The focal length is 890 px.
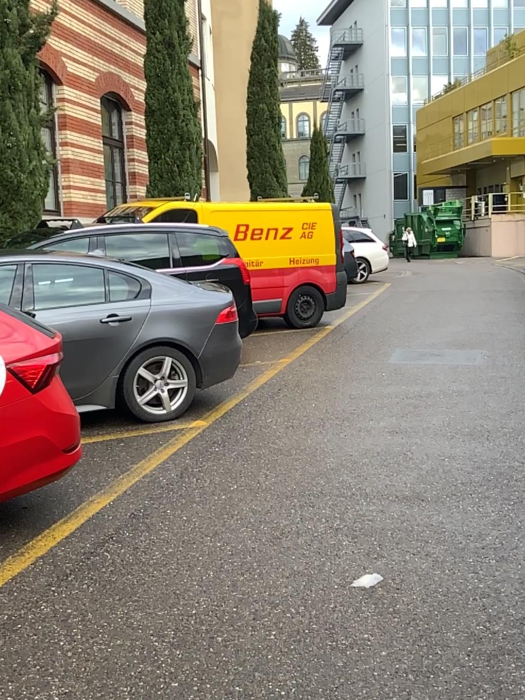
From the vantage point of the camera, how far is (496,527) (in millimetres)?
4482

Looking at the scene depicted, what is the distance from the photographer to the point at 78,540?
14.7 feet

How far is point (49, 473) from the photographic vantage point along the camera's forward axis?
4.65 metres

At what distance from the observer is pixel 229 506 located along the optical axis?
4.84 metres

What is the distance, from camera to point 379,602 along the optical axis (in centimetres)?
371

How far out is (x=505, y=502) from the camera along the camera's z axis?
4.80 metres

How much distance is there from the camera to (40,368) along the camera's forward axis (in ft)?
15.1

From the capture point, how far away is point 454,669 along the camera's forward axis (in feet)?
10.3

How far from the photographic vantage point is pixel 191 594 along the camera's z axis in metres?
3.81
